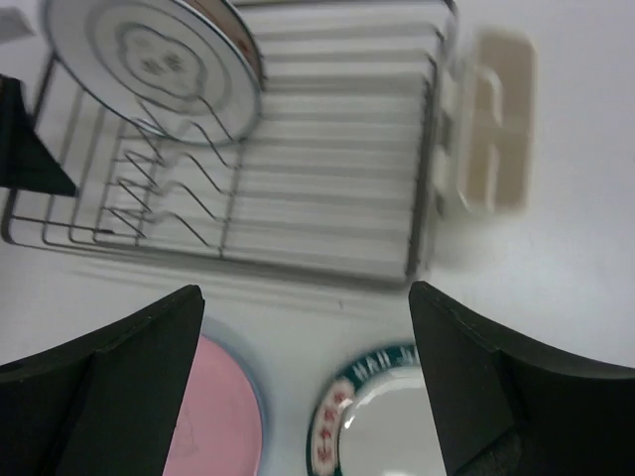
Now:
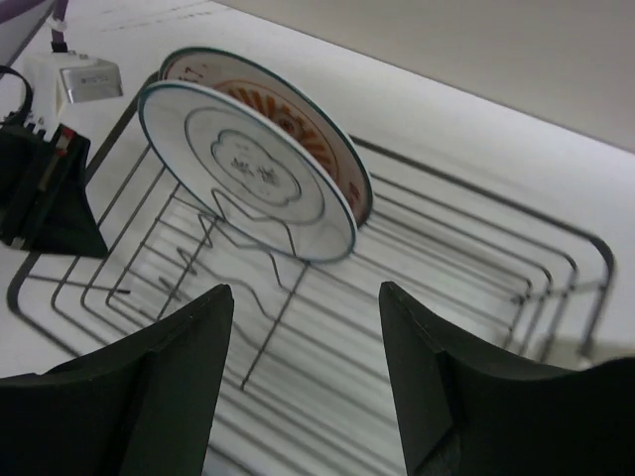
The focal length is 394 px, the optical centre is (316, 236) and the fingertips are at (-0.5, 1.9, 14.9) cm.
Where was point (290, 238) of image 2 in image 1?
[220, 125]
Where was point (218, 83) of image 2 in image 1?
out of view
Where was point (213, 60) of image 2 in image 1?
out of view
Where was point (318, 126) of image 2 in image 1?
out of view
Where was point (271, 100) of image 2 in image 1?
out of view
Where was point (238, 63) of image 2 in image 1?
out of view
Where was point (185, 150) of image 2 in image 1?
[105, 76]
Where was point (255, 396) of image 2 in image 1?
[234, 256]
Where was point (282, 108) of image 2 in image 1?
out of view
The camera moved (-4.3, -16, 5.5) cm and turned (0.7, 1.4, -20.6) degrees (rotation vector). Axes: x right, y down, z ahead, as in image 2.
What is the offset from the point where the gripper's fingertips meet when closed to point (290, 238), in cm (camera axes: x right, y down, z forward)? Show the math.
In image 1: (220, 125)
Lens distortion: small
Corrected for the turn = (220, 125) rotated by (-0.7, -1.4, 20.6) degrees = (255, 101)
Parallax in y = 101 - 238 = -137 px
Pixels from centre = 101 - 236 = -135 px
Depth = (focal length × move down - pixels from centre × move ahead) / parallax = (394 × (-16) - (-135) × 5.5) / (-137) = (-6304 - (-742.5)) / (-137) = -5561.5 / (-137) = 40.6 cm
Right of the camera = (x - centre x) × depth / focal length = (290 - 316) × 40.6 / 394 = -2.7 cm
Down from the camera = (y - centre y) × depth / focal length = (238 - 236) × 40.6 / 394 = 0.2 cm
Offset = (right, down, depth) - fingertips = (-2.7, 0.2, 40.6) - (-0.5, 1.9, 14.9) = (-2.2, -1.7, 25.7) cm
Between the fingers? no
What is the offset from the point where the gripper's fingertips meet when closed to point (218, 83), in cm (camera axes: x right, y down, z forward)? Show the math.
In image 1: out of view, so can't triangulate
Depth by eye ≈ 27.1 cm
Right of the camera = (x - centre x) × depth / focal length = (218 - 316) × 27.1 / 394 = -6.7 cm
Down from the camera = (y - centre y) × depth / focal length = (83 - 236) × 27.1 / 394 = -10.5 cm
Offset = (right, down, depth) - fingertips = (-6.7, -10.5, 27.1) - (-0.5, 1.9, 14.9) = (-6.2, -12.4, 12.2) cm
Between the fingers? no
